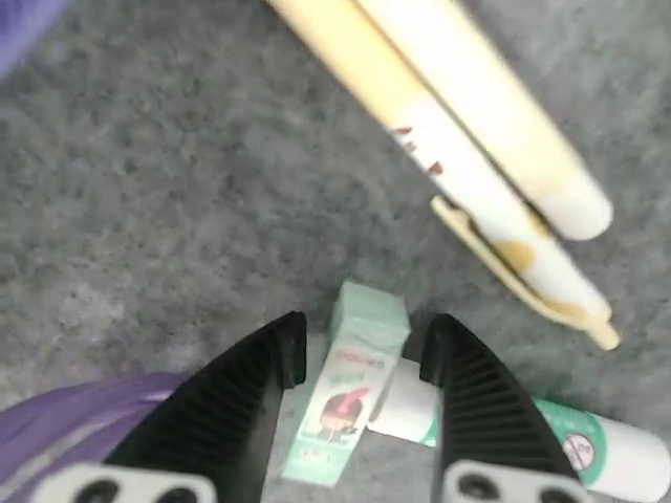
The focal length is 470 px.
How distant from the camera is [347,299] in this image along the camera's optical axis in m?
0.111

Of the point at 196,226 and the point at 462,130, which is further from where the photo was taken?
the point at 196,226

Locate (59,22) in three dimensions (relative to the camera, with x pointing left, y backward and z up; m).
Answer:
(0.056, -0.092, 0.045)

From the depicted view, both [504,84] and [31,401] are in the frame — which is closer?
[504,84]

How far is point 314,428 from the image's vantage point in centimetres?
12.0

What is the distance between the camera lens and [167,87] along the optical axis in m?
0.097

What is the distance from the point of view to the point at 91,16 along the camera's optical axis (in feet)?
0.299

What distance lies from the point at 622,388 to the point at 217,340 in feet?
0.373

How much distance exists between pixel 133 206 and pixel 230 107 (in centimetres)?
3.3

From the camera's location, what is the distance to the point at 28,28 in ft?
0.295

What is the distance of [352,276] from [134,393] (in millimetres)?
67

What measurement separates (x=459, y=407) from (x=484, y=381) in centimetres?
1.0

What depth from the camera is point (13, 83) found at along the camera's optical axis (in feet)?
0.317

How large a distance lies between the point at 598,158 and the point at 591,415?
0.238 ft

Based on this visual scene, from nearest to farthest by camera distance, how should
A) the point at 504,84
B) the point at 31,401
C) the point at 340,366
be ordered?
the point at 504,84
the point at 340,366
the point at 31,401

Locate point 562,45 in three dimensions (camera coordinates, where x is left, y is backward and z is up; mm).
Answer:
(-42, -93, 41)

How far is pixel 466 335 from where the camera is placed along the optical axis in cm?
11.5

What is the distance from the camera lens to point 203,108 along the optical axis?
9.9 centimetres

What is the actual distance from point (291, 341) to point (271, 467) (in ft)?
0.203

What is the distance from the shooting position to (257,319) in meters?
0.124

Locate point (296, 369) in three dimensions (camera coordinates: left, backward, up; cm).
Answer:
(1.2, -11.8, -2.9)

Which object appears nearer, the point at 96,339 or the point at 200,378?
the point at 200,378

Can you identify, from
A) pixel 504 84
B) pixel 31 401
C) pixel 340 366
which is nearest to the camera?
pixel 504 84
